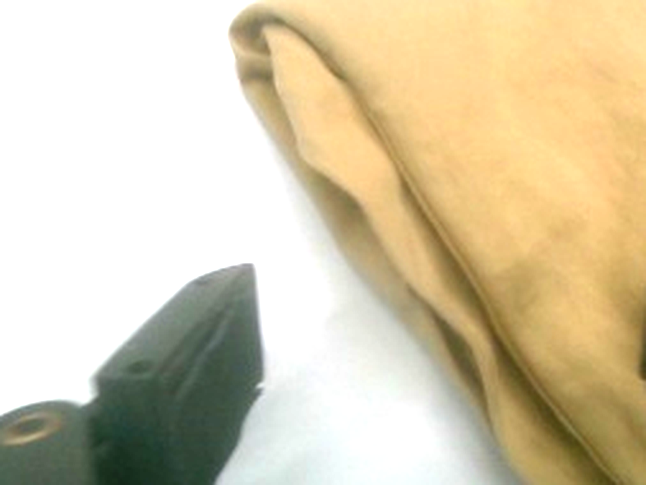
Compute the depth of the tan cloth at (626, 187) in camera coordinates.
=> The camera is 11.9 centimeters from the tan cloth at (626, 187).
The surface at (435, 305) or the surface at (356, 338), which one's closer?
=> The surface at (435, 305) sits closer.
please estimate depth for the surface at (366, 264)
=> Around 13.3 centimeters.
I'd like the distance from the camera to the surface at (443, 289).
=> The surface at (443, 289) sits about 9.8 centimeters away.
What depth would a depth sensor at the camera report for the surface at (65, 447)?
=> The camera is 6.2 centimeters from the surface at (65, 447).
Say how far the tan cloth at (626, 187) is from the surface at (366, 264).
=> 6.3 centimeters or so.
